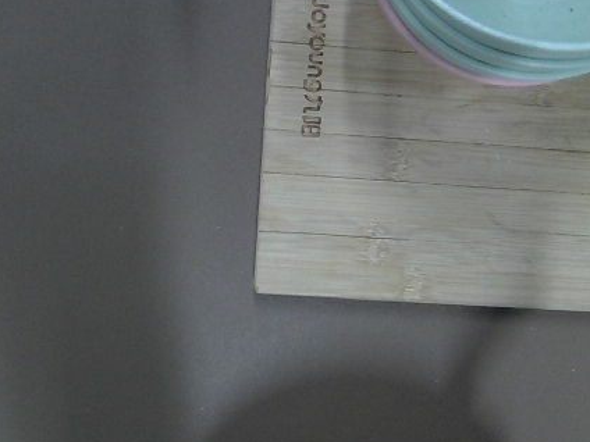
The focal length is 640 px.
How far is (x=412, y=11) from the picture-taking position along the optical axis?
24.5 cm

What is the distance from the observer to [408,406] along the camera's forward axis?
14.58 inches

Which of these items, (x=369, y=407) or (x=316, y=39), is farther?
(x=369, y=407)

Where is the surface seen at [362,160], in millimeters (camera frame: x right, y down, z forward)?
(35, -32, 335)

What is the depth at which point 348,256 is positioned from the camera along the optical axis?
0.341 m

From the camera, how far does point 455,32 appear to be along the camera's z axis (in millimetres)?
236

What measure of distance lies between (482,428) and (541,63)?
228mm

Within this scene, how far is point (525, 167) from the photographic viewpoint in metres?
0.341

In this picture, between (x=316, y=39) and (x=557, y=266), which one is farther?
(x=557, y=266)

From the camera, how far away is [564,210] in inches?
13.60

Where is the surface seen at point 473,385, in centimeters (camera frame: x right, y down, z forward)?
(10.1, 9.3, 37.1)

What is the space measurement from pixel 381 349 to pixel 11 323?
8.02 inches

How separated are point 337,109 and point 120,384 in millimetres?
191

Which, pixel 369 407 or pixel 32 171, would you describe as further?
pixel 369 407

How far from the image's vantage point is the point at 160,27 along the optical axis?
1.106 feet

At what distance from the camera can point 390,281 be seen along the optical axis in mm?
344

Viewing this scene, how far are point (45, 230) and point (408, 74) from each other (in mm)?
210

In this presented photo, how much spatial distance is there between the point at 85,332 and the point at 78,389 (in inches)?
1.27

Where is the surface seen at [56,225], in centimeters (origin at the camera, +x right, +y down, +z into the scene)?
(-12.9, 0.3, 34.5)

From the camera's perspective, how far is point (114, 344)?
1.164 feet

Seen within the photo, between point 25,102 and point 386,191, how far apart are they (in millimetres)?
196
